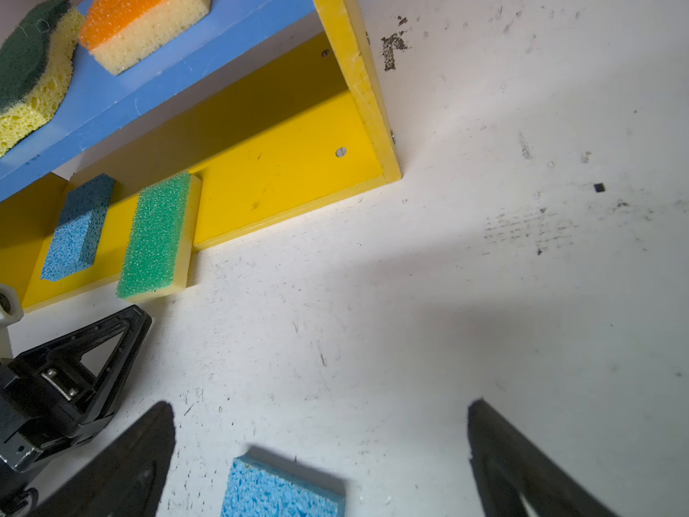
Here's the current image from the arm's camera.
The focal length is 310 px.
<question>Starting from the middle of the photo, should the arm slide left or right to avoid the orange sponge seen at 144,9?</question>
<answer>Right</answer>
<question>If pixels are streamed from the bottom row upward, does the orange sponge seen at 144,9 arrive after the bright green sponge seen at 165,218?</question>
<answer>Yes</answer>
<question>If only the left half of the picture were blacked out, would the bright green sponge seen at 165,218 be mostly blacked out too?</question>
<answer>Yes</answer>
